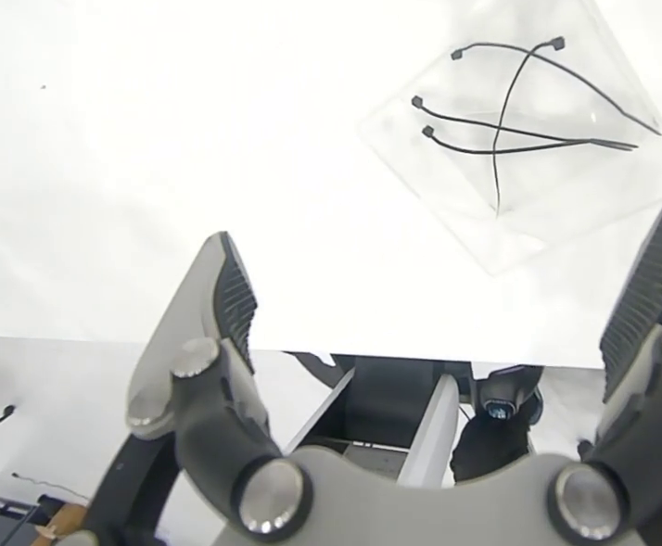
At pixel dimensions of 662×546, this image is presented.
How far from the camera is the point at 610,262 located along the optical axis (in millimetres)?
196

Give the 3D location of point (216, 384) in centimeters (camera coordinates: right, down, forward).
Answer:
(-1.9, 1.9, 8.9)

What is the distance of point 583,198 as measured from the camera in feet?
0.58

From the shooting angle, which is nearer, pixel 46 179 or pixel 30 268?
pixel 46 179

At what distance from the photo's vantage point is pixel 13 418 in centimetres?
332.7

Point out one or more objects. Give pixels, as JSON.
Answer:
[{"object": "clear flat tray", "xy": [575, 196]}]

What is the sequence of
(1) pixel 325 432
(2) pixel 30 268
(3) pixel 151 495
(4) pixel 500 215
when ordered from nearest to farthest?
(3) pixel 151 495 < (4) pixel 500 215 < (2) pixel 30 268 < (1) pixel 325 432

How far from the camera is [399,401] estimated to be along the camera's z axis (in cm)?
81.4

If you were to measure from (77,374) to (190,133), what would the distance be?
8.572 feet

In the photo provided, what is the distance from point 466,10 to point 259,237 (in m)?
0.19

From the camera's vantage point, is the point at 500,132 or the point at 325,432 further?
the point at 325,432

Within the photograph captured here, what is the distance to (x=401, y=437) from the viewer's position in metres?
0.81

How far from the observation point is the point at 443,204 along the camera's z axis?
21.3 centimetres

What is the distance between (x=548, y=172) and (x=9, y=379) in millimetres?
3257

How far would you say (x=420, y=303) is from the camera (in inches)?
10.84

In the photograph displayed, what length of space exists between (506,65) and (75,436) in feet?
11.76

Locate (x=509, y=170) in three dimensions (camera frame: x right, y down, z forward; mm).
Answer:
(87, -50, 183)

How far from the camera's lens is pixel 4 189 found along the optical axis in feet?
1.15
